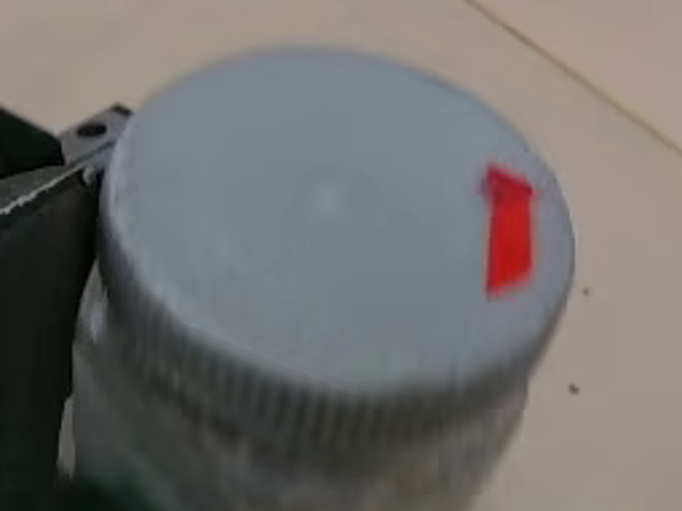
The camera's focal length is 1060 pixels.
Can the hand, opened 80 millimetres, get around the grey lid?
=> yes
